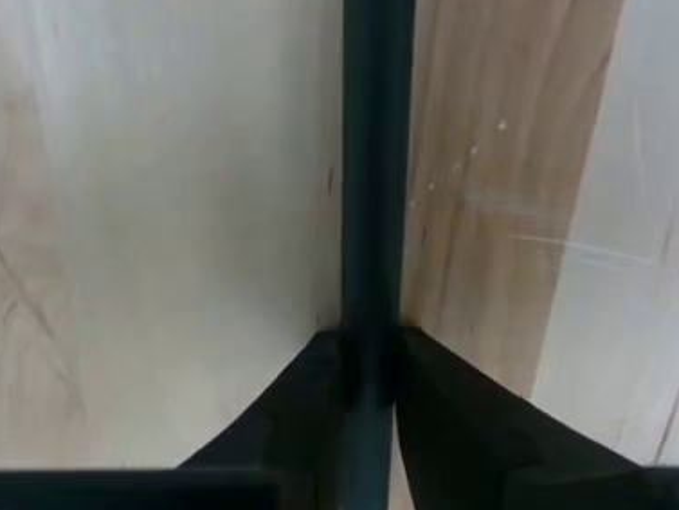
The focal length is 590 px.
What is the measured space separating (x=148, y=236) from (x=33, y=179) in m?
0.019

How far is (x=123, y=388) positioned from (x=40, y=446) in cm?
2.1

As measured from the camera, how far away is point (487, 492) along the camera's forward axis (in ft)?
0.208

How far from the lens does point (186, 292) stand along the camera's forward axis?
0.093 metres

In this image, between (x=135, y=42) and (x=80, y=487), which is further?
(x=135, y=42)

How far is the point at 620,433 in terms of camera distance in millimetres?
110

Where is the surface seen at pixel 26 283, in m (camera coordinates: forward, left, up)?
(0.091, 0.050, -0.005)

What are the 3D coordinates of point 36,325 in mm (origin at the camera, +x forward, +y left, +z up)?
(94, 50, -12)

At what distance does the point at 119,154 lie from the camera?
8.3 centimetres

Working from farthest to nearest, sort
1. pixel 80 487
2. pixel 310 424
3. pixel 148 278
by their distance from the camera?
1. pixel 148 278
2. pixel 310 424
3. pixel 80 487

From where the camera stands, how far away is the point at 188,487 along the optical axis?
3.5cm

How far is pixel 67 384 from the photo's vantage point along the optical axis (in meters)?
0.099

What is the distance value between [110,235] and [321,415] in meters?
0.044

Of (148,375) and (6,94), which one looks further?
(148,375)

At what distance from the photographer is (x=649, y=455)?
113 mm

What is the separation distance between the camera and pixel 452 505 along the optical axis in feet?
0.244

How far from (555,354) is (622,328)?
0.012m

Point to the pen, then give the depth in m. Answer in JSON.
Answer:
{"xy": [371, 141], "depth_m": 0.083}
